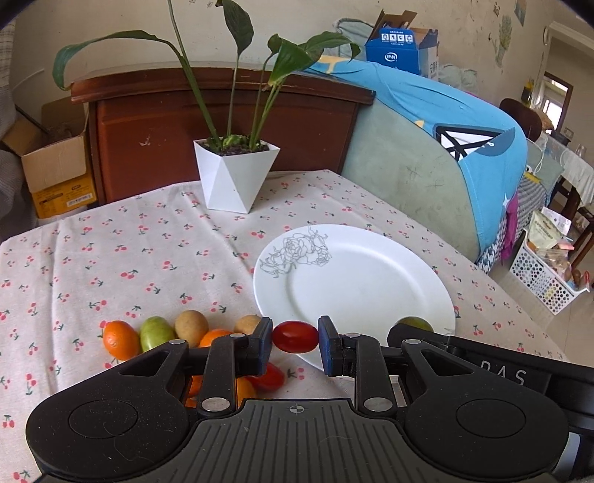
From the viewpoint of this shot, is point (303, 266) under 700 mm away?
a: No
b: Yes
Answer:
b
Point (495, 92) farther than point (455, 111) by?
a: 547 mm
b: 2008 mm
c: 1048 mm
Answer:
c
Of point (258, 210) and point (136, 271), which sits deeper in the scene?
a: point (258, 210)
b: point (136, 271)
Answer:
a
